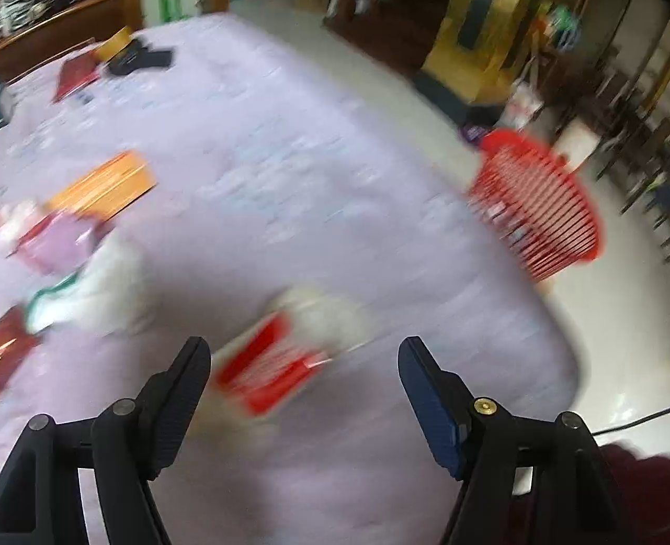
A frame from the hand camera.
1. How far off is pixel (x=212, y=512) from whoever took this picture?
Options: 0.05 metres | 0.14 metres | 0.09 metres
0.14 metres
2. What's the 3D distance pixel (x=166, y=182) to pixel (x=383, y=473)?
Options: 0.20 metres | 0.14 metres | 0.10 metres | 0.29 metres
0.29 metres
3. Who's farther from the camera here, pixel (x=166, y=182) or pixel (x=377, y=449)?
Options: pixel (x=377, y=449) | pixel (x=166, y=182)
pixel (x=166, y=182)
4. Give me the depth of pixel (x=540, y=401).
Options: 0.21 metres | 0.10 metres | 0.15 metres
0.21 metres
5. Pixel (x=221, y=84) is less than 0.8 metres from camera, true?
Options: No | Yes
Yes
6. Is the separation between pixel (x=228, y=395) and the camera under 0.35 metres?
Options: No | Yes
Yes
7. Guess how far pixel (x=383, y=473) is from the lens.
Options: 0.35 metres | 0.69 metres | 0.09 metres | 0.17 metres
0.17 metres
